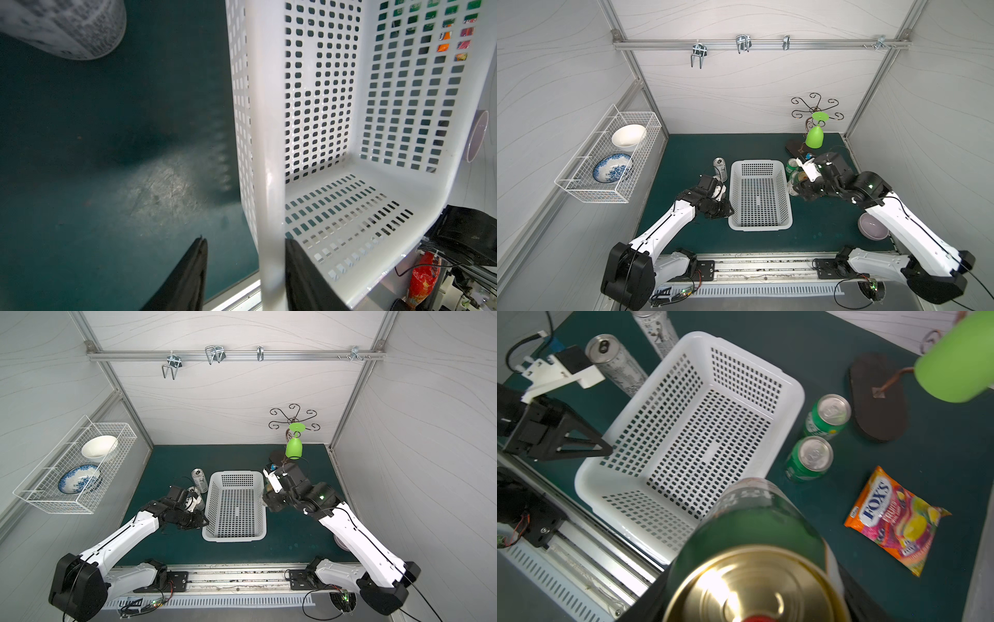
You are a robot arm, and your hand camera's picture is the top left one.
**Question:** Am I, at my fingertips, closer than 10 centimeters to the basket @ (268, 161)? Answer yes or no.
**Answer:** Yes

